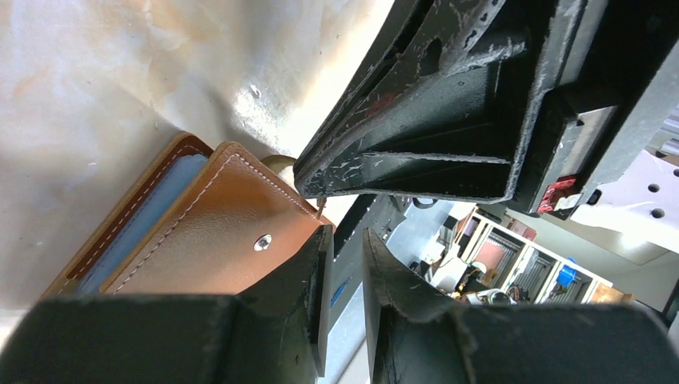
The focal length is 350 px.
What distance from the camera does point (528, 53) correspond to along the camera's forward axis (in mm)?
80

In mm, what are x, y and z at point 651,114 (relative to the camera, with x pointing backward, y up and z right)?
(-80, 18, 72)

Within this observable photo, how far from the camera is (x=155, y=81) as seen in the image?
101 mm

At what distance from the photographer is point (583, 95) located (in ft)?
0.27

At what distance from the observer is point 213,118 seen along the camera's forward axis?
0.410ft

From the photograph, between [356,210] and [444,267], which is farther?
[444,267]

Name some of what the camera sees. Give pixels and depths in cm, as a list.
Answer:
- card holder (215, 232): 12.2 cm
- blue card (136, 232): 11.0 cm

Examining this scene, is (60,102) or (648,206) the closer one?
(60,102)

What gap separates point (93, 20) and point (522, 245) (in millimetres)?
3559

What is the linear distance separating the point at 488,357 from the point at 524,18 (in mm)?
77

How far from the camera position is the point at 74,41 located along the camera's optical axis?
8.1 centimetres

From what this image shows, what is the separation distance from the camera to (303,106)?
0.17 metres

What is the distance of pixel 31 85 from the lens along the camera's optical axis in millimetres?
78

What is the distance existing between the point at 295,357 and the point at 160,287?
83mm

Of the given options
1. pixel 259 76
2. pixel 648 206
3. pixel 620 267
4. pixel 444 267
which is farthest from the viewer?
pixel 620 267

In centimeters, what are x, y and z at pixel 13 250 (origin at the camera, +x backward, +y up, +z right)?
(-9.1, -1.6, -8.9)

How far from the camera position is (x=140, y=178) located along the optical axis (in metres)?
0.11

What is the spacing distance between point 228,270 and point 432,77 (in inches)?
4.23
